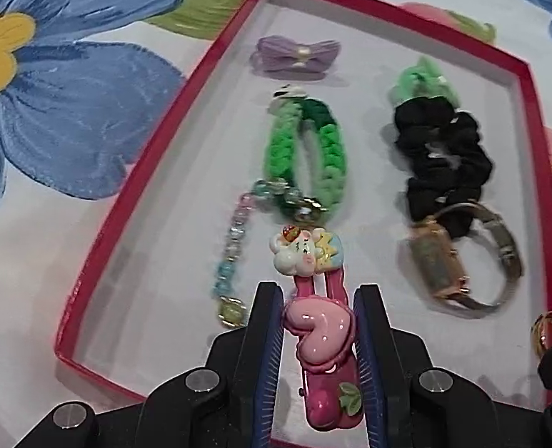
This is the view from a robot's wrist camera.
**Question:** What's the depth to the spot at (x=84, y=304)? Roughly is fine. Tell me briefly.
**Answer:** 16 cm, roughly.

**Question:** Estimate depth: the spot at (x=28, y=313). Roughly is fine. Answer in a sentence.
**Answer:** That's 16 cm.

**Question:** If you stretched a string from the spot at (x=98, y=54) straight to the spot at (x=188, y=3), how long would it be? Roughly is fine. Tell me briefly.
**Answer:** approx 7 cm

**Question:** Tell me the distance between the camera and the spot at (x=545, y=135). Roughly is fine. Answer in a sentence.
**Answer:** The spot at (x=545, y=135) sits about 24 cm away.

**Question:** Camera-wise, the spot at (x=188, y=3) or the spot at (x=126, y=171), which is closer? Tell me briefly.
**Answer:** The spot at (x=126, y=171), I think.

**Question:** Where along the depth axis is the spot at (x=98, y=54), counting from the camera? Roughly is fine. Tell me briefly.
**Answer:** About 23 cm.

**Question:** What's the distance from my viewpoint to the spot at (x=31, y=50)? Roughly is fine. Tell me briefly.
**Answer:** Around 22 cm.

